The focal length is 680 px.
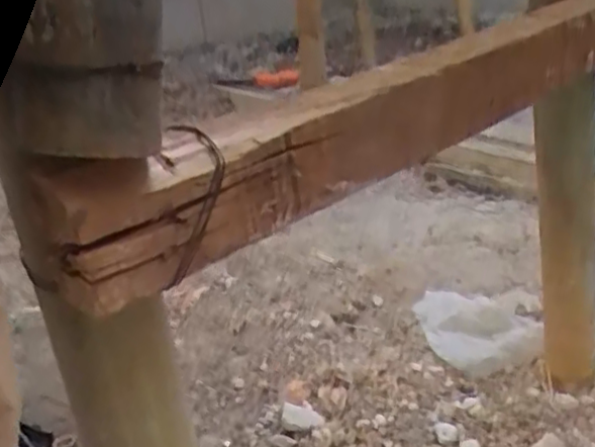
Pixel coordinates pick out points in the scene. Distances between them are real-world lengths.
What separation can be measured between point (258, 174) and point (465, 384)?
58.5 cm

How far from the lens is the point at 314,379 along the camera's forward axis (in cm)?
82.3

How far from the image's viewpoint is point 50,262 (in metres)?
0.287

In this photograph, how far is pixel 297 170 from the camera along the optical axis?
32.3 cm

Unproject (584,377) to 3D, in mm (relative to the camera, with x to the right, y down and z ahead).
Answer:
(344, 185, 796)

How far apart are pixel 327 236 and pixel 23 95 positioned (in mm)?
904

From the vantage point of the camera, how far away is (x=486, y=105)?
39.2cm

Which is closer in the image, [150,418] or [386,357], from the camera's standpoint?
[150,418]

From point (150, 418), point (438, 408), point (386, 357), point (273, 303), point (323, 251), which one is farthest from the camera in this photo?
point (323, 251)

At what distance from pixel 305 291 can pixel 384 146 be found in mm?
672

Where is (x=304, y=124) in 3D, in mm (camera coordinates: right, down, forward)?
(3, -45, 316)

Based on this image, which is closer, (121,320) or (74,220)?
(74,220)

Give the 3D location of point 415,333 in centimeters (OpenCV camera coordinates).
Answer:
(15.7, 14.6, 89.4)

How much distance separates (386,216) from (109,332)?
0.970 m

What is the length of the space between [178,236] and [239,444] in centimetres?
52.4

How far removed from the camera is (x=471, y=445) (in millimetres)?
705

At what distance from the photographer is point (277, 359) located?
884 millimetres

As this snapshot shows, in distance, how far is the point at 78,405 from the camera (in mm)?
345

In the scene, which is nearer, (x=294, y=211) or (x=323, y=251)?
(x=294, y=211)

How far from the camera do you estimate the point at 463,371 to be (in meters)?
0.828

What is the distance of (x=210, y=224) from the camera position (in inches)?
11.67

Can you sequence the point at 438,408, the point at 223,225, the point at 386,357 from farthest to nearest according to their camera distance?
the point at 386,357 → the point at 438,408 → the point at 223,225

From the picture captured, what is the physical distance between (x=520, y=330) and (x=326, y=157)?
0.589 m
